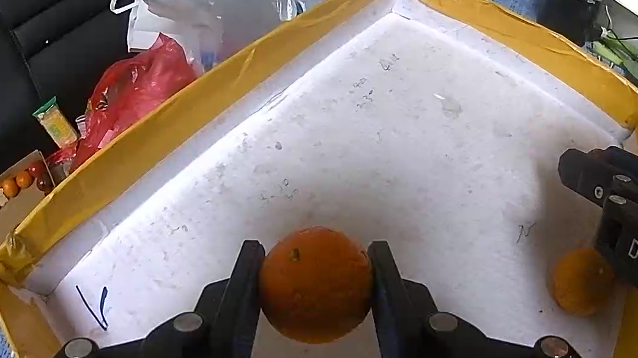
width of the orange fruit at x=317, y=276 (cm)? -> 3.0
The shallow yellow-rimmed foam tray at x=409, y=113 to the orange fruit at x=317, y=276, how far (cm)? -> 14.0
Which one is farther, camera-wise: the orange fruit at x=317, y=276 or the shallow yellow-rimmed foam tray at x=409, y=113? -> shallow yellow-rimmed foam tray
